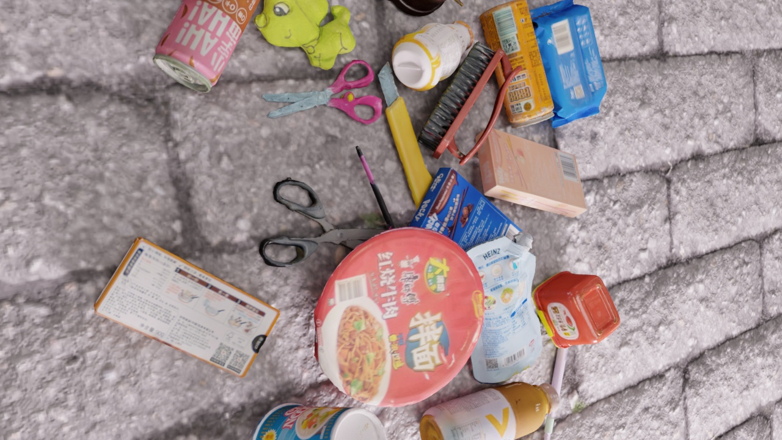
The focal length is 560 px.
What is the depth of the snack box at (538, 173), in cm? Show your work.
Opposite edges: (477, 157), (582, 185)
Physical size parallel to the image plane ≈ 13.7 cm
Size in the image = √((582 − 477)² + (185 − 157)²) = 109 px
Distance = focal length × physical size / size in the image = 560 × 13.7 / 109 = 70.4 cm
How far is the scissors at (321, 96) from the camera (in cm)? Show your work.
Opposite edges: (263, 98), (371, 68)
Physical size parallel to the image plane ≈ 11.9 cm
Size in the image = √((371 − 263)² + (98 − 68)²) = 112 px
Distance = focal length × physical size / size in the image = 560 × 11.9 / 112 = 59.5 cm
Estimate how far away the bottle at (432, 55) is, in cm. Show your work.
Opposite edges: (394, 74), (473, 33)
Physical size parallel to the image plane ≈ 10.0 cm
Size in the image = √((473 − 394)² + (74 − 33)²) = 89 px
Distance = focal length × physical size / size in the image = 560 × 10.0 / 89 = 62.9 cm
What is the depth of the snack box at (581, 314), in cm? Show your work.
Opposite edges: (558, 272), (593, 343)
Physical size parallel to the image plane ≈ 10.4 cm
Size in the image = √((593 − 558)² + (343 − 272)²) = 79 px
Distance = focal length × physical size / size in the image = 560 × 10.4 / 79 = 73.7 cm
